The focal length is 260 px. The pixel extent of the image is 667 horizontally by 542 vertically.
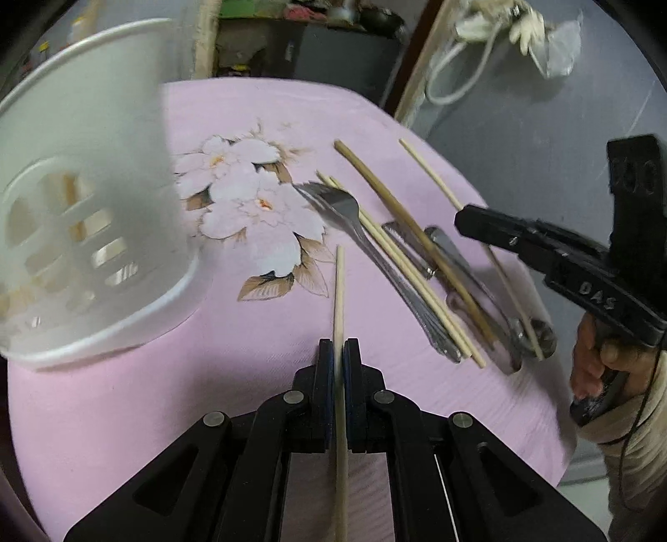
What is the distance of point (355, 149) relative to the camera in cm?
24.8

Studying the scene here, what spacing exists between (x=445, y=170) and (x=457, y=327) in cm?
20.9

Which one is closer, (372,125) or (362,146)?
(362,146)

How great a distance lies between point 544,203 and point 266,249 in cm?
76.3

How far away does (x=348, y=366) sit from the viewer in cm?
9.6

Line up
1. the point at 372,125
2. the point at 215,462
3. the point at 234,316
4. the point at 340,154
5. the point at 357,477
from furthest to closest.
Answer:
1. the point at 372,125
2. the point at 340,154
3. the point at 234,316
4. the point at 357,477
5. the point at 215,462

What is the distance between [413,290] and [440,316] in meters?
0.025

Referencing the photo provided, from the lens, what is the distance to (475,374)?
0.461 ft

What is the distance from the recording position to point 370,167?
232 millimetres

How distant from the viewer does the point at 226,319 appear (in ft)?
0.403

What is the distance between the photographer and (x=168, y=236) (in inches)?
3.39

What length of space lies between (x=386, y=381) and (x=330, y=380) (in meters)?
0.050

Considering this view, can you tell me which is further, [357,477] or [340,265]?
[340,265]

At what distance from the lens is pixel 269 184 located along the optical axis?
185 millimetres

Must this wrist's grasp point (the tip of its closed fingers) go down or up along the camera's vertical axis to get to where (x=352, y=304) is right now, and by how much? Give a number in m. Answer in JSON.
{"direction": "up", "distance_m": 0.022}

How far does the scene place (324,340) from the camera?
0.119 meters

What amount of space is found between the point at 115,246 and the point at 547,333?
279 mm

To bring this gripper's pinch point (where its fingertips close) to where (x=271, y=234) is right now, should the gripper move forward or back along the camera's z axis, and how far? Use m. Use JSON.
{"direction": "forward", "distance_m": 0.027}

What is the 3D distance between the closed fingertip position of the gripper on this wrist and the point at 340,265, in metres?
0.054

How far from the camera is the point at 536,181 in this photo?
522 millimetres

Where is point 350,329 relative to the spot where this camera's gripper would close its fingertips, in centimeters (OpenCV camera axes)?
(0.9, -0.9, 0.7)

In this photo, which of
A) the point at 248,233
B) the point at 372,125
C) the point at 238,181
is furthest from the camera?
the point at 372,125

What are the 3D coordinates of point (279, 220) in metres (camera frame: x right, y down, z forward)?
(-0.037, -0.041, 0.166)

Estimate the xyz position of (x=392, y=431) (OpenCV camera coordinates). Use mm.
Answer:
(16, 42, 61)

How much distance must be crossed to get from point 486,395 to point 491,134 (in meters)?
0.830

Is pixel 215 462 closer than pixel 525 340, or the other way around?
pixel 215 462

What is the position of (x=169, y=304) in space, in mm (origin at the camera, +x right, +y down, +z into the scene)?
(-78, 11, 103)
